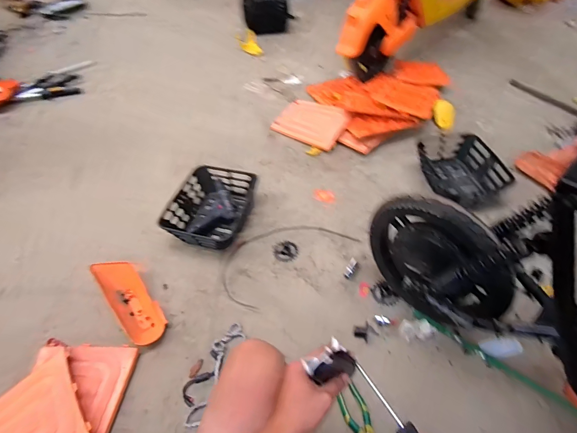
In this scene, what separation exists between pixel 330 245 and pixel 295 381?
0.754m

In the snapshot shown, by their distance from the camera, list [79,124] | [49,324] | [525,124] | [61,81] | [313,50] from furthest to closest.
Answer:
[313,50] > [61,81] > [79,124] > [525,124] > [49,324]

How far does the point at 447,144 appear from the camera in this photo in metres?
1.401

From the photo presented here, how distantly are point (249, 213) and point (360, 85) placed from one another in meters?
0.996

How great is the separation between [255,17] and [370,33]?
113.6cm

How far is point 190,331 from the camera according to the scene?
39.66 inches

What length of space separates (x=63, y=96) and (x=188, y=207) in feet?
4.337

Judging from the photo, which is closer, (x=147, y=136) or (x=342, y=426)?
(x=342, y=426)

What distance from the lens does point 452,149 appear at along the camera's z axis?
1.393 meters

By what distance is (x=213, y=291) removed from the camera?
1103 mm

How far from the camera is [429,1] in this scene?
199.5 centimetres

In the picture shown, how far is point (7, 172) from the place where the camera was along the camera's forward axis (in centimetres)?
152.7

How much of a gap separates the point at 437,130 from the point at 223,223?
3.312ft

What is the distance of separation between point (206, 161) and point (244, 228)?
0.424 metres

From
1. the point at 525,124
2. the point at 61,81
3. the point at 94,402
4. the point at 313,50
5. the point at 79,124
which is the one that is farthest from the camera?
the point at 313,50

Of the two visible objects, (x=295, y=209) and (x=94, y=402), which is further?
(x=295, y=209)

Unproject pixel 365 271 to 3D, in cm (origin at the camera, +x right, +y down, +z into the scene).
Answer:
(25.4, 17.9, 108.6)

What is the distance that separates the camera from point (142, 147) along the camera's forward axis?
1.585m

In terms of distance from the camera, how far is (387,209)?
34.86 inches

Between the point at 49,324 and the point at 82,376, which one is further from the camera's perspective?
the point at 49,324

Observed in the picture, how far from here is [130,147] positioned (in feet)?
5.231

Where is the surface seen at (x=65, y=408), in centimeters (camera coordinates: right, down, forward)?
(-52.8, 45.8, 82.6)

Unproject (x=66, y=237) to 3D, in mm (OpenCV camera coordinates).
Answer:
(-795, 77, 1250)
